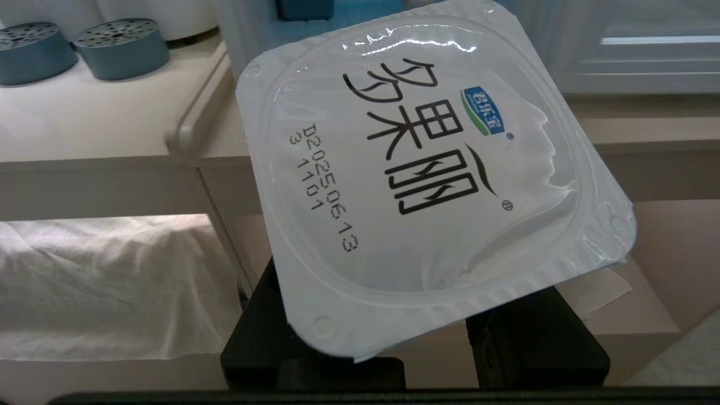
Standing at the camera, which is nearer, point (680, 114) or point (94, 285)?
point (680, 114)

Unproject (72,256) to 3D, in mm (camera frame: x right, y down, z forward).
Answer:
(-580, 107, 737)

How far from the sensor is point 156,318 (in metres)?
0.767

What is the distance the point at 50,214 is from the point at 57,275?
385 millimetres

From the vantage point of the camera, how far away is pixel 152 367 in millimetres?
804

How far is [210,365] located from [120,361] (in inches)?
7.30

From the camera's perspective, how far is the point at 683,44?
15.70 inches

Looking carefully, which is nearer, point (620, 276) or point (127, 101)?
point (127, 101)

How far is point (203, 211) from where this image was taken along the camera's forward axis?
0.485m

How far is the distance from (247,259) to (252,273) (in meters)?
0.035

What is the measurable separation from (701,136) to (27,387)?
132.4cm

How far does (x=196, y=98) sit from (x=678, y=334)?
3.240 feet

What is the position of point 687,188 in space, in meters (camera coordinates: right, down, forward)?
(0.397, -0.017, 0.449)

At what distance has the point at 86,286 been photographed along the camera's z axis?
752 millimetres

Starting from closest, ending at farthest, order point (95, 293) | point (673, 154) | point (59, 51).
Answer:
point (673, 154) → point (59, 51) → point (95, 293)

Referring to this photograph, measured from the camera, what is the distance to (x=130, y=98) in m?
0.506

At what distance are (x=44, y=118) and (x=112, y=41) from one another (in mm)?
148

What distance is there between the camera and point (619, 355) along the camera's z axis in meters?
0.807

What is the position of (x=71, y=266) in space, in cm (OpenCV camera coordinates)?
(-58.6, 12.9, 74.1)

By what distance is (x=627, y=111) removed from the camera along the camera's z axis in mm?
441

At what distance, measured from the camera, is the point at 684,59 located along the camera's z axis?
1.326 ft

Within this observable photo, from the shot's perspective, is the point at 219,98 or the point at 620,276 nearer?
the point at 219,98

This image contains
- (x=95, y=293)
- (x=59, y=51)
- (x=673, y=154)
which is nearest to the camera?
(x=673, y=154)
